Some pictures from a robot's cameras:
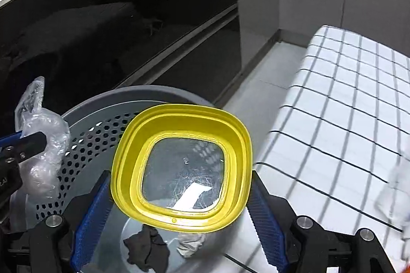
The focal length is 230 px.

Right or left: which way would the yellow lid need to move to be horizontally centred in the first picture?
right
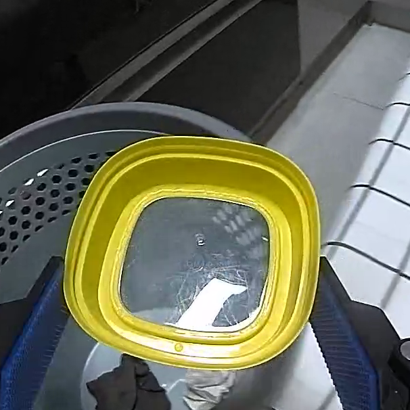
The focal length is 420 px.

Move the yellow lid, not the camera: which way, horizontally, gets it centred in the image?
right
